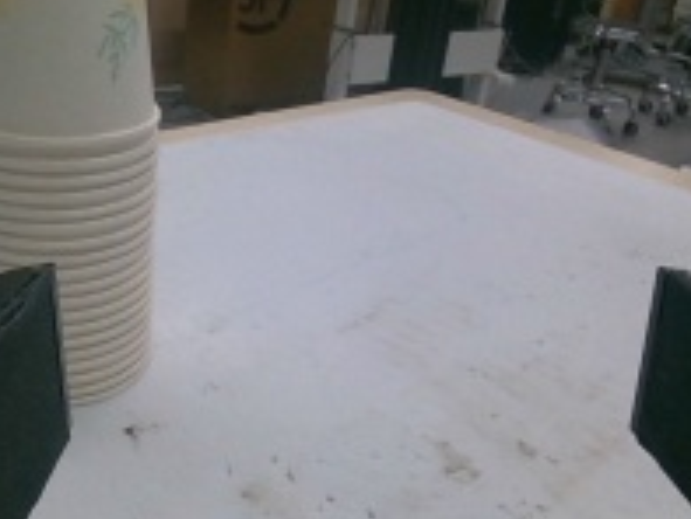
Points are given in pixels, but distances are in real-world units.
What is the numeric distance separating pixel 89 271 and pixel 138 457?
6.6 centimetres

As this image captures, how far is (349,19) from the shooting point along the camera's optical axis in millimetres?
2357

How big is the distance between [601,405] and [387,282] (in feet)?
0.40

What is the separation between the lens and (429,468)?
0.889 feet

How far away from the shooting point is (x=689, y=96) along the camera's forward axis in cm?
365.4

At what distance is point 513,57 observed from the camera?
387.0 centimetres

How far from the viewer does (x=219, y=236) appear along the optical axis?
413mm

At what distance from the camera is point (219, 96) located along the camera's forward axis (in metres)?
2.72

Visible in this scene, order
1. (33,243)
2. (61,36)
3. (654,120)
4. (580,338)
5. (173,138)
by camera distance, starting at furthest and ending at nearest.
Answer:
(654,120), (173,138), (580,338), (33,243), (61,36)

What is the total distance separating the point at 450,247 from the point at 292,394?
0.18 meters

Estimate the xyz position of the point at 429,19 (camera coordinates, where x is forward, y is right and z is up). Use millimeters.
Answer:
(1495, 156, 456)

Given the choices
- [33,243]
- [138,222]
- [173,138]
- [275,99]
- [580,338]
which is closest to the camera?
[33,243]

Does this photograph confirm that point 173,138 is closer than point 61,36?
No

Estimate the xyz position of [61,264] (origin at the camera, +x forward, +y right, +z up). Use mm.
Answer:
(243, -93, -2)

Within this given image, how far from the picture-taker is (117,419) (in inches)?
10.55

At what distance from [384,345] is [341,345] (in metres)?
0.02

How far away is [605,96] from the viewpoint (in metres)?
3.58

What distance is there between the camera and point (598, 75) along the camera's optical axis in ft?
11.72

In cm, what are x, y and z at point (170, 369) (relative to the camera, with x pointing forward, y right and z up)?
(30.0, -7.1, -4.5)

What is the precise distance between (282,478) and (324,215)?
0.23 meters

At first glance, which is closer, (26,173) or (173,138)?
(26,173)

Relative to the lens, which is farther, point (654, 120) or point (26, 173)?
point (654, 120)

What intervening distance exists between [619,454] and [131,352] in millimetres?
189
